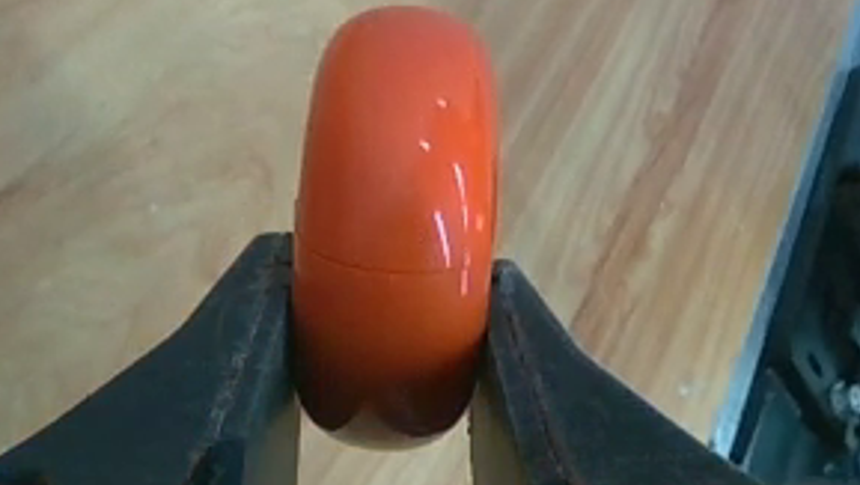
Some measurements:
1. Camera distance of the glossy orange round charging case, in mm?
110 mm
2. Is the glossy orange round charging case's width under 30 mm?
Yes
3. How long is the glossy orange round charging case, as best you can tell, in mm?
45 mm
